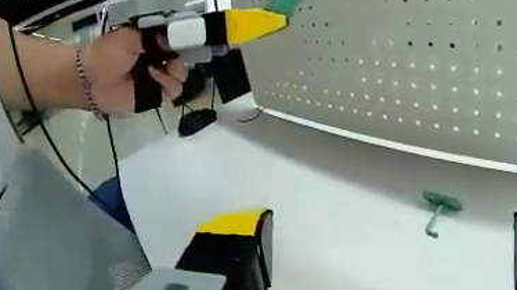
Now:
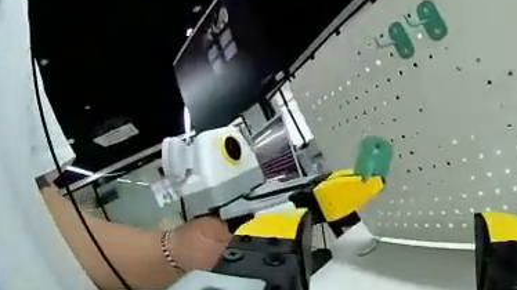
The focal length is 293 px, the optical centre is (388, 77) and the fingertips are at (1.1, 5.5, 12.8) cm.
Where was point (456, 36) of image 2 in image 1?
out of view
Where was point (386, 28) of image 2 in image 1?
out of view
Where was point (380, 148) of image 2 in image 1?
out of view
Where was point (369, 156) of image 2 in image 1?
out of view
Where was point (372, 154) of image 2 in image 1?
out of view
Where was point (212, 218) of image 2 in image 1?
[130, 30]
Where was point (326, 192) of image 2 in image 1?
[235, 15]
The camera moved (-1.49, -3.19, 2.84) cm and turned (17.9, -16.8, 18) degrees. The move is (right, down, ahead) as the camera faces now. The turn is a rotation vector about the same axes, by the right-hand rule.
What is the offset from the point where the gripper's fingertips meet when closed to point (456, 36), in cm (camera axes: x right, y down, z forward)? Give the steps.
Match in image 1: out of view, so can't triangulate
Depth by eye ≈ 29.5 cm
Right of the camera ≈ 7.0 cm
Down from the camera ≈ -4.2 cm
Offset = (right, down, depth) - fingertips = (7.0, -4.2, 29.5) - (1.1, 5.5, 12.8) = (5.9, -9.7, 16.7) cm
Between the fingers? no
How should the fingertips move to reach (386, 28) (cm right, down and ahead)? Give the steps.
Match in image 1: out of view, so can't triangulate
Depth by eye ≈ 35.4 cm
Right of the camera = (x - centre x) * depth / focal length = (386 - 388) * 35.4 / 293 = -0.2 cm
Down from the camera = (y - centre y) * depth / focal length = (28 - 77) * 35.4 / 293 = -5.9 cm
Offset = (right, down, depth) - fingertips = (-0.2, -5.9, 35.4) - (1.1, 5.5, 12.8) = (-1.3, -11.4, 22.6) cm
Between the fingers? no
